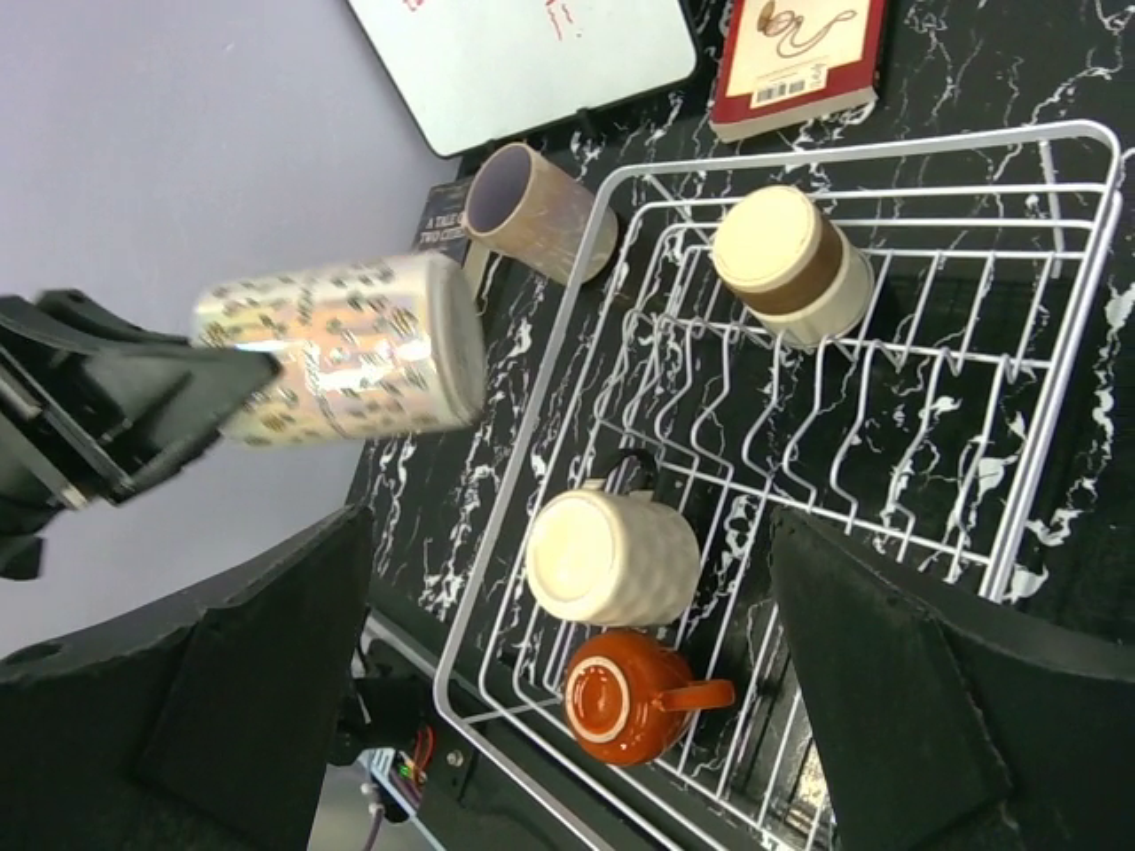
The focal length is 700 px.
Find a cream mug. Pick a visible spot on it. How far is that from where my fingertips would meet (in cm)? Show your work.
Where the fingertips would meet: pixel (566, 523), depth ≈ 14.9 cm
Cream mug: pixel (612, 559), depth ≈ 41.1 cm
Forward = object depth - fingertip depth = 41.1 - 14.9 = 26.2 cm
Right of the fingertips ≈ 2.4 cm
Down from the fingertips ≈ 5.5 cm
Straight-line distance = sqrt(forward^2 + right^2 + down^2) = sqrt(26.2^2 + 2.4^2 + 5.5^2) = 26.9 cm
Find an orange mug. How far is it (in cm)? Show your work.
Position in the image: (632, 692)
Edges: (569, 666), (683, 731)
Apparent size = sqrt((683 - 569)^2 + (731 - 666)^2) = 131 px
True size ≈ 8.0 cm
Distance = focal length * true size / apparent size = 700 * 8.0 / 131 = 42.7 cm
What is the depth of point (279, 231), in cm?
78.1
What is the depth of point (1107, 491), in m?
0.348
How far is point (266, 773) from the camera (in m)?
0.098
